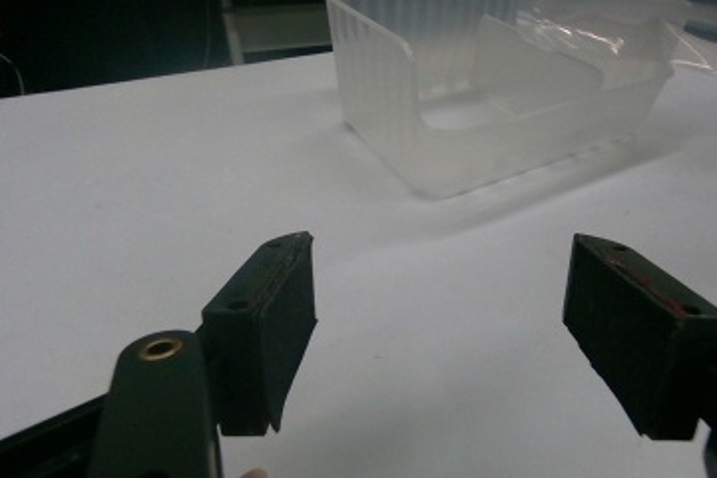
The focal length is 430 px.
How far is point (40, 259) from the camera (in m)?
0.228
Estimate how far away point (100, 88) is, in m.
0.365
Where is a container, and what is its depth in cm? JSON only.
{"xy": [484, 90], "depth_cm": 37.8}
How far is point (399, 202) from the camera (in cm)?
27.1
